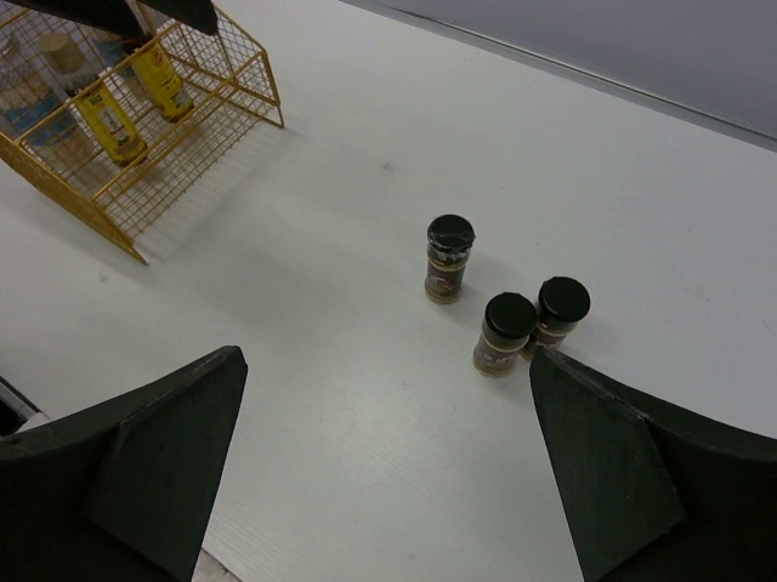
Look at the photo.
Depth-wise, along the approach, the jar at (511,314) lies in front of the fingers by 6 in.
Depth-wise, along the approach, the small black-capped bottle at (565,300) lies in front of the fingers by 6 in.
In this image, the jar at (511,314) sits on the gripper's right.
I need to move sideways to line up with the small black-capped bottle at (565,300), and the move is 6 in right.
